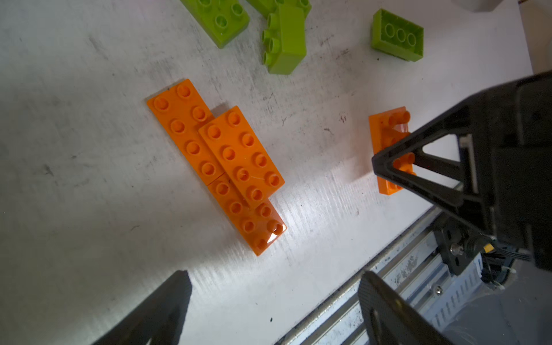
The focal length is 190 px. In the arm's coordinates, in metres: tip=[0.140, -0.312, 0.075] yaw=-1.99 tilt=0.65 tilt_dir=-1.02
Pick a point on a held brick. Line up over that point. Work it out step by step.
Held brick: at (388, 134)
Where the gripper would land: (244, 244)
Gap right in the image ≈ 0.124 m
Gap up in the image ≈ 0.085 m
Image right, in the arm's axes = (cos(yaw), sin(yaw)) = (cos(-1.99), sin(-1.99)) = (-0.407, -0.913)
Image up, in the arm's axes = (-sin(yaw), cos(yaw)) = (0.913, -0.407)
Move = gap right × image right + gap up × image up = 0.124 × (-0.407, -0.913) + 0.085 × (0.913, -0.407) = (0.027, -0.148) m
Goal = tip + move = (0.140, -0.312) + (0.027, -0.148) = (0.167, -0.460) m
Distance to move = √(0.027² + (-0.148)²) = 0.150 m
Lined up before the move (within 0.02 m)? 0.150 ≥ 0.02, so no
